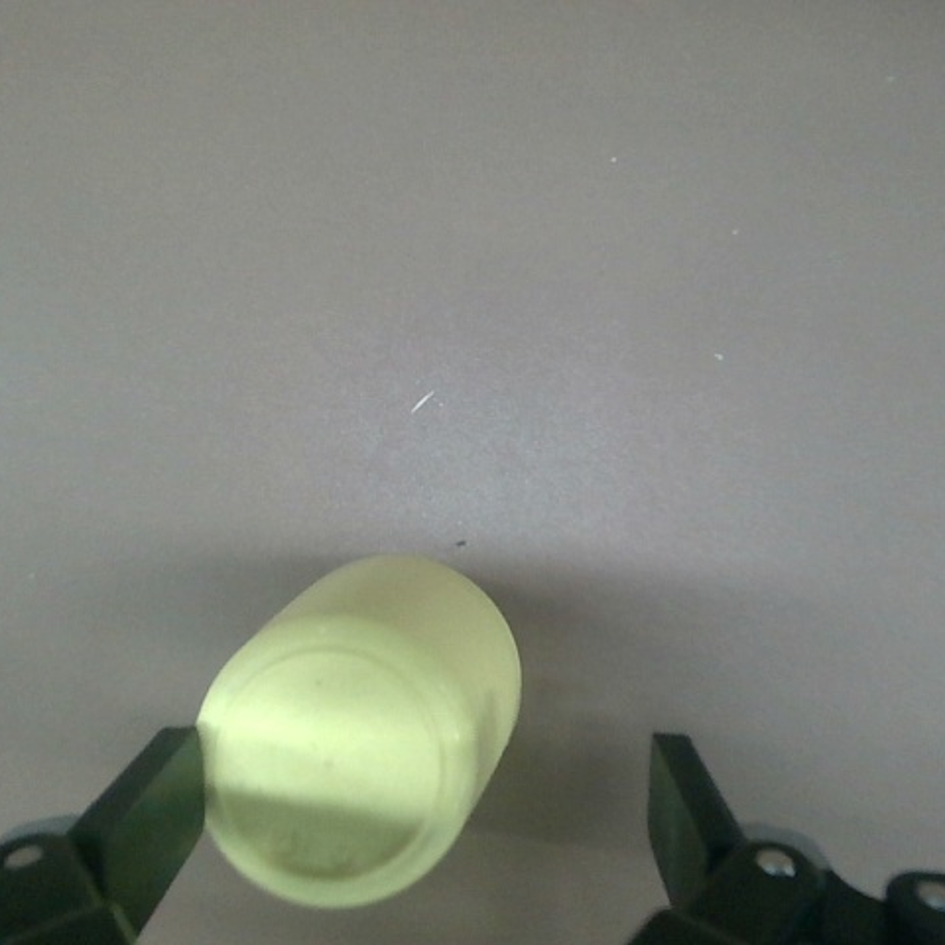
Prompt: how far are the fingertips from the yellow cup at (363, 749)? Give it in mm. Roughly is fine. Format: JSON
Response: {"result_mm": 23}

